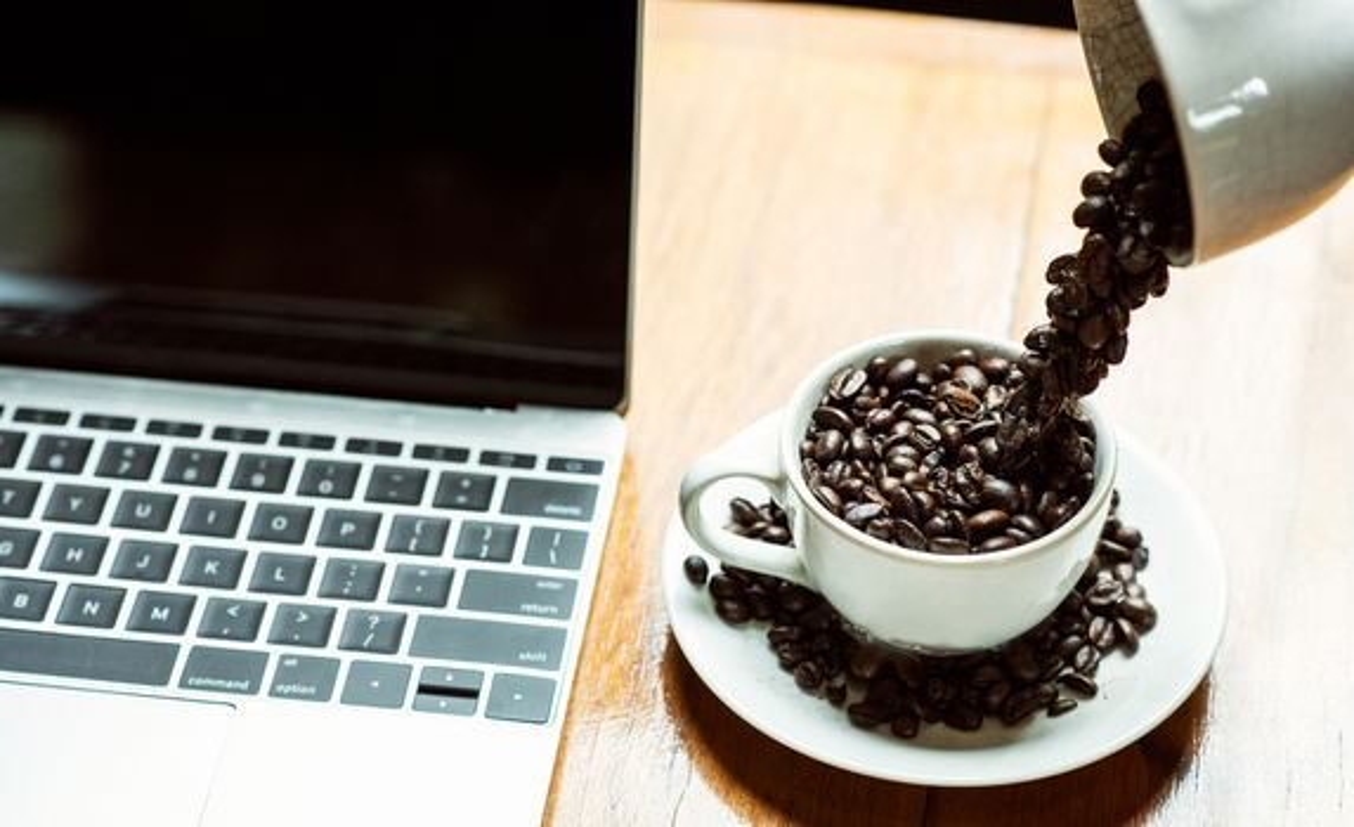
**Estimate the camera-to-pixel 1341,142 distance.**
60.5 cm.

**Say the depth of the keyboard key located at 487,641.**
72.1 cm.

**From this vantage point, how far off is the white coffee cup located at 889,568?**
67.3 cm.

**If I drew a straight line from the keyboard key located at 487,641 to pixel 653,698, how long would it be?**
4.9 cm.

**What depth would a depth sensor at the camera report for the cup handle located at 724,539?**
71.3 cm.

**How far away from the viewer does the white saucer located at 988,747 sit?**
68.9 cm.

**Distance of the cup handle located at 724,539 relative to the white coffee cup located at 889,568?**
5.8 cm.

